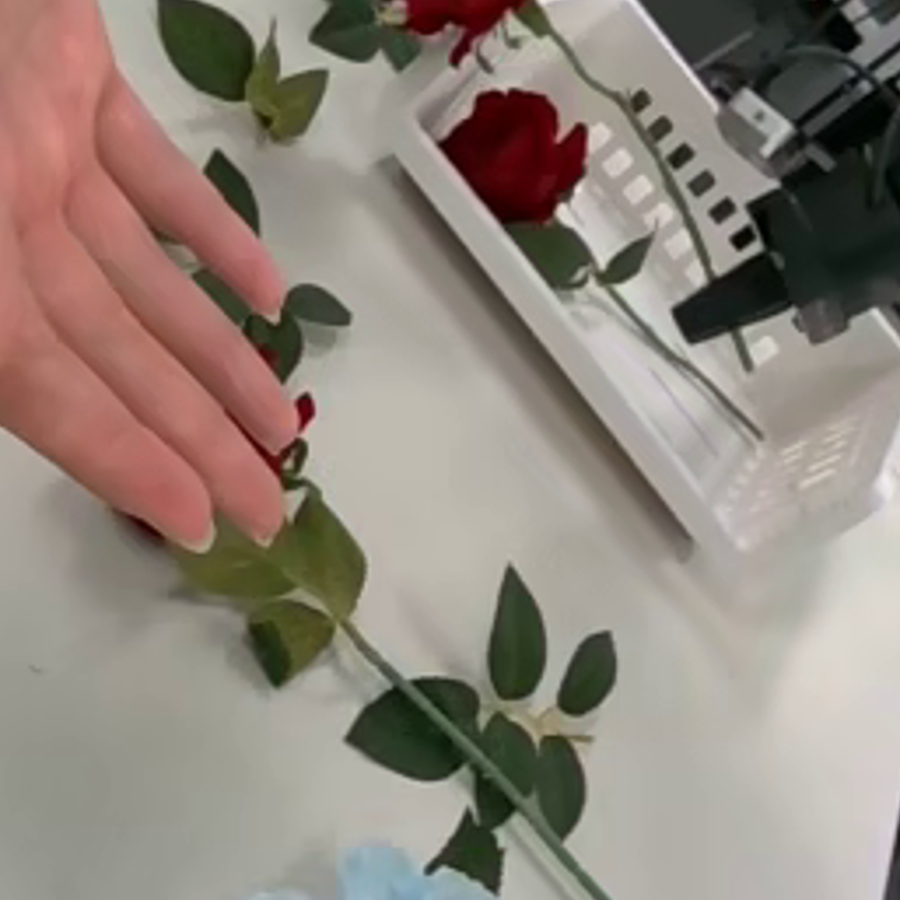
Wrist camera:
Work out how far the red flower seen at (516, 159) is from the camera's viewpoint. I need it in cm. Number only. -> 81.9
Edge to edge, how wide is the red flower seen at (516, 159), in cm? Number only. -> 7.6
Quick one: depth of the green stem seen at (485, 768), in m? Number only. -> 0.580
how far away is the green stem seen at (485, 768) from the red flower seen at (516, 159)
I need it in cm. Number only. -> 37.7
